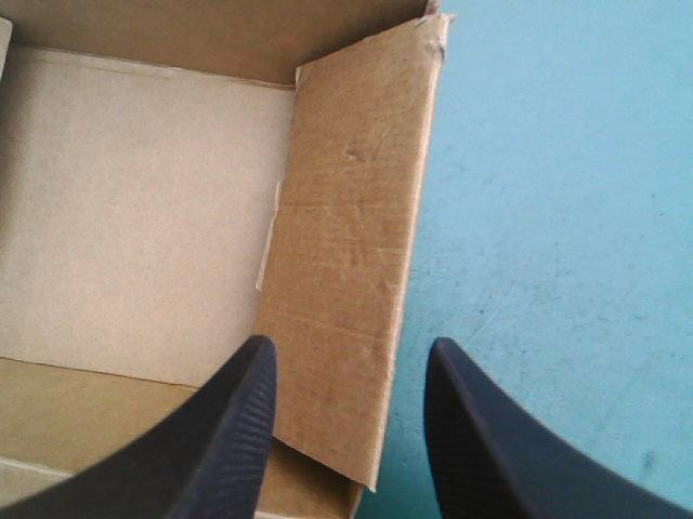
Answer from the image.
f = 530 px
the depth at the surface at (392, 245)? Approximately 183 millimeters.
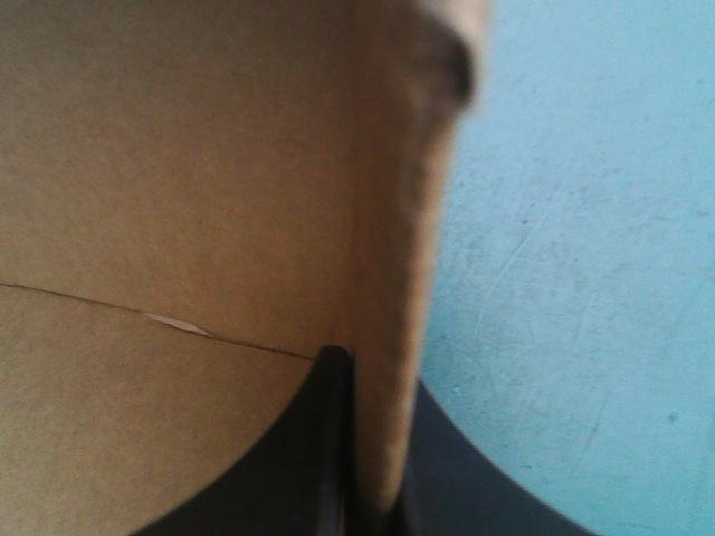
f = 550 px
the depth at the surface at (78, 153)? Approximately 174 millimeters.
